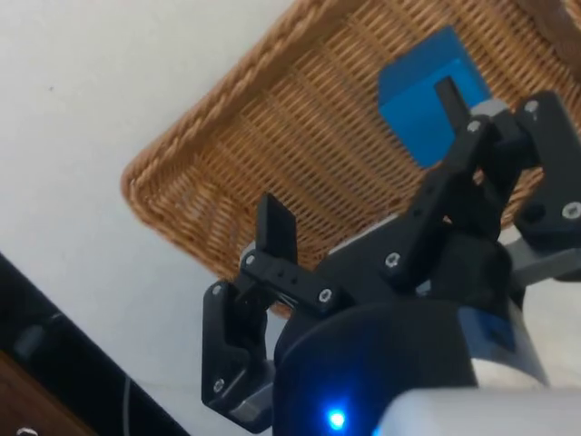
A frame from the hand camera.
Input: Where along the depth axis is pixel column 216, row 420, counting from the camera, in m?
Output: 0.672 m
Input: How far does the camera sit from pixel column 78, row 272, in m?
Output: 0.546 m
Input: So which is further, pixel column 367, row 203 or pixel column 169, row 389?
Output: pixel column 169, row 389
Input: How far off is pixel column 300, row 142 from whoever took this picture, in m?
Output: 0.392 m
